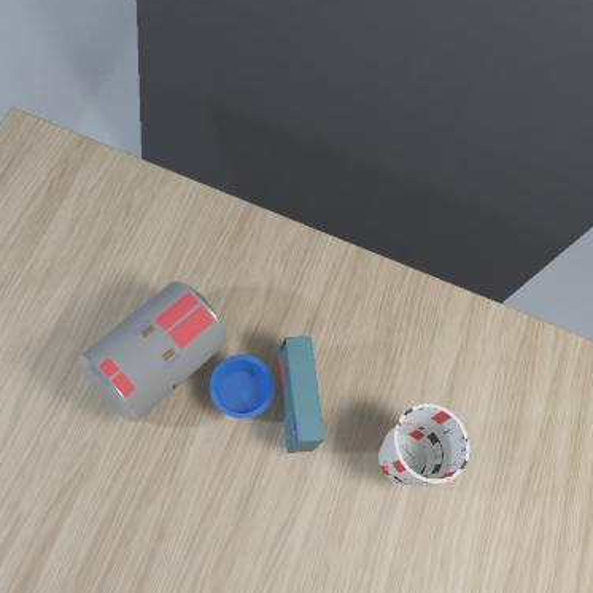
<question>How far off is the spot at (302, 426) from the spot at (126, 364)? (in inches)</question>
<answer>6 inches</answer>
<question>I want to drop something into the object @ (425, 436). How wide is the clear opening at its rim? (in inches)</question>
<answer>2 inches</answer>
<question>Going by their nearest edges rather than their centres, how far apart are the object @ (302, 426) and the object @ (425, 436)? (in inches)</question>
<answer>2 inches</answer>
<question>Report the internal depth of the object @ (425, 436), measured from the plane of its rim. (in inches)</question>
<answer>3 inches</answer>
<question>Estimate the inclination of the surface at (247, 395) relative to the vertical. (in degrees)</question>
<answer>90°</answer>
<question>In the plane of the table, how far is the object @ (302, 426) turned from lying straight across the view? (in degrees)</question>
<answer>83°</answer>
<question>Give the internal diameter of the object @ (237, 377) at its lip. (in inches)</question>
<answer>2 inches</answer>
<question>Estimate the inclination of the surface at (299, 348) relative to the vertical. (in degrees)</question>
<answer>90°</answer>
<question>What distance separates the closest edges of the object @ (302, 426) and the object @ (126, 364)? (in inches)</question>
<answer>2 inches</answer>
